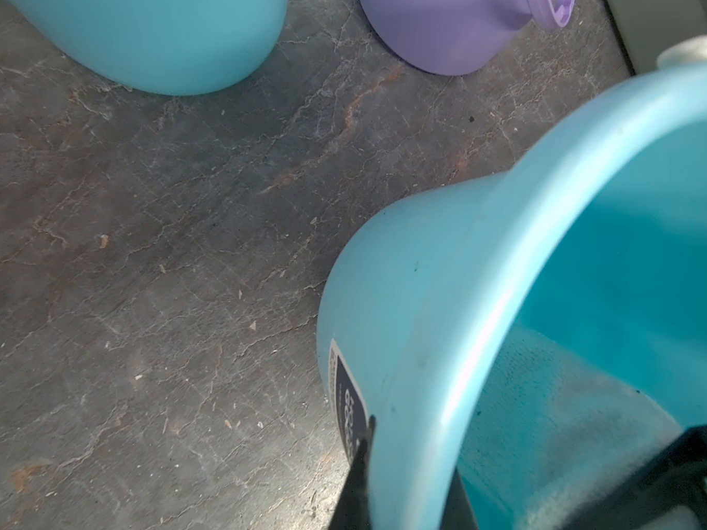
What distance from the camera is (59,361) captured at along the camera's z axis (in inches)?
9.94

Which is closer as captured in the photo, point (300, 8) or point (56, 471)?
point (56, 471)

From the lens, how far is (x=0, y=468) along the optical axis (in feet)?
0.788

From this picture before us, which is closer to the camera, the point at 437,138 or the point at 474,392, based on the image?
the point at 474,392

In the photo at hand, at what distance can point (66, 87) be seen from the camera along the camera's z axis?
0.274m

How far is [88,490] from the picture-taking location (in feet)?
0.806

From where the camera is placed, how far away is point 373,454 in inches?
2.71

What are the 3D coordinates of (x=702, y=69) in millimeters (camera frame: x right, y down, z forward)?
(73, -39, 64)

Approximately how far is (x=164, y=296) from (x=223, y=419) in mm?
92

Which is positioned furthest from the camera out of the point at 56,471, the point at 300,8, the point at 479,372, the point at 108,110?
the point at 300,8

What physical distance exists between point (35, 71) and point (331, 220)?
0.716 feet

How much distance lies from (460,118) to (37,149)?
329 mm

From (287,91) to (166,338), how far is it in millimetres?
204

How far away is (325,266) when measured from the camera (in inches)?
11.46

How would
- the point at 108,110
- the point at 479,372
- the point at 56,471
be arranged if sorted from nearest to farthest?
the point at 479,372
the point at 56,471
the point at 108,110

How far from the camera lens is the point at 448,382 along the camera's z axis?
59 mm

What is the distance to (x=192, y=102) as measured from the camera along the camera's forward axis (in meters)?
0.290

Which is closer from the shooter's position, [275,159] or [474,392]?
[474,392]

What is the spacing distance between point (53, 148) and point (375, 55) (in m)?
0.254

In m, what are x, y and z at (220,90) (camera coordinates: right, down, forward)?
(-0.102, -0.129, 0.294)

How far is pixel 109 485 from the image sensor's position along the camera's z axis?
248 mm

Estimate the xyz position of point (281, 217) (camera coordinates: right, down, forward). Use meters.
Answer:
(-0.055, -0.036, 0.290)

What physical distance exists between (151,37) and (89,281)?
0.152 m
